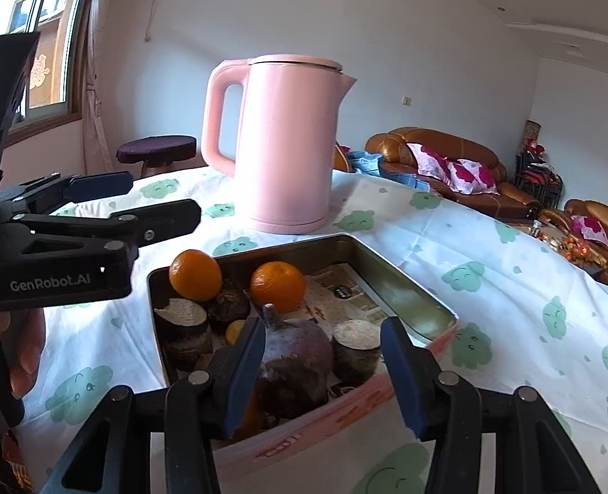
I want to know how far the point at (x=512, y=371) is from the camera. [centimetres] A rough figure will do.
The point at (x=512, y=371) sits about 19 centimetres away.
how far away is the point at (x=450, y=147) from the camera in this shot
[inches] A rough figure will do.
Somewhere near 101 inches.
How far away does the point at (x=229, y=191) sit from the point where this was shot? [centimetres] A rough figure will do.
That's 46 centimetres.
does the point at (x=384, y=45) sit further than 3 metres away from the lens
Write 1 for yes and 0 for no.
0
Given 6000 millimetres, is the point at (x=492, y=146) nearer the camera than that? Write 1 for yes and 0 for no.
1
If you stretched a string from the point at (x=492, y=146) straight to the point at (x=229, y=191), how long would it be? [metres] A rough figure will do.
approx 3.94 metres
